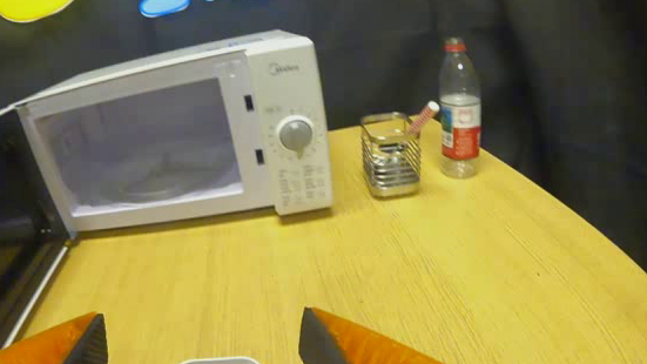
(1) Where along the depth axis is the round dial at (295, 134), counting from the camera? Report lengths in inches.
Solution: 16.7
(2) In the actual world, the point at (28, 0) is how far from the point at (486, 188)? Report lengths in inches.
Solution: 40.3
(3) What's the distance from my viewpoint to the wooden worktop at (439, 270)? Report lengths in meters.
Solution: 0.364
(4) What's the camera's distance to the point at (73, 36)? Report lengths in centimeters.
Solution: 67.8
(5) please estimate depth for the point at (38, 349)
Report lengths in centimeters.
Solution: 8.4
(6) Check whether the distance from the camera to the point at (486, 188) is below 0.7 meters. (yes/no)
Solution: Yes.
